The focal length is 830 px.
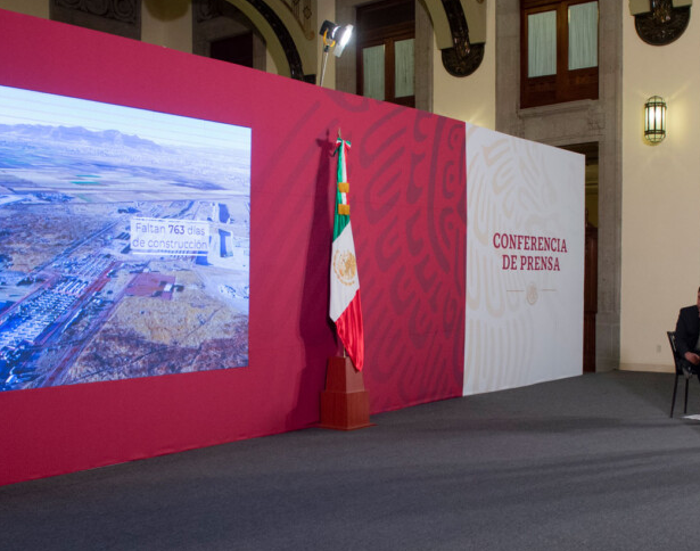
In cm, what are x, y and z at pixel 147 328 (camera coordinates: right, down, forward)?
(-128, 33, 520)

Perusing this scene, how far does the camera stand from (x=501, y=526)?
3768mm

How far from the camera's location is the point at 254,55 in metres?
14.1

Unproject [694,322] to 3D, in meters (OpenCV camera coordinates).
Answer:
(2.76, 0.38, 6.66)

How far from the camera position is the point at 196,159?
215 inches

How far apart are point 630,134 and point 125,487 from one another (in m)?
8.29

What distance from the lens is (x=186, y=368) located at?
545 centimetres

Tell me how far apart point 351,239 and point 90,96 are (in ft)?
7.67

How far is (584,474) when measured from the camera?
190 inches

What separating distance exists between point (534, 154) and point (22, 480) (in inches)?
255

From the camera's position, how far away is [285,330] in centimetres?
617

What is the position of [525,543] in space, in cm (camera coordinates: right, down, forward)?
(75, 114, 352)

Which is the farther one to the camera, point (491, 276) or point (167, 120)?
point (491, 276)

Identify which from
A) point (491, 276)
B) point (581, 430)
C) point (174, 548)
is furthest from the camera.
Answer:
point (491, 276)

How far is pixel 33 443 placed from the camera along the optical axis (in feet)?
15.2

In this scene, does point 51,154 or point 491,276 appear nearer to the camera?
point 51,154

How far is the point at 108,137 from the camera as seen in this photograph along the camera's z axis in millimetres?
4969

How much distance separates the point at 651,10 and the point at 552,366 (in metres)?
4.61

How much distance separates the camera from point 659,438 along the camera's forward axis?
594 cm

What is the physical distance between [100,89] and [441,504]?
309 cm

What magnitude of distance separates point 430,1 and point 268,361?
25.1 feet

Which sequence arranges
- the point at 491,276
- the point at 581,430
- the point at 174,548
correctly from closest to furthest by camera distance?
the point at 174,548, the point at 581,430, the point at 491,276
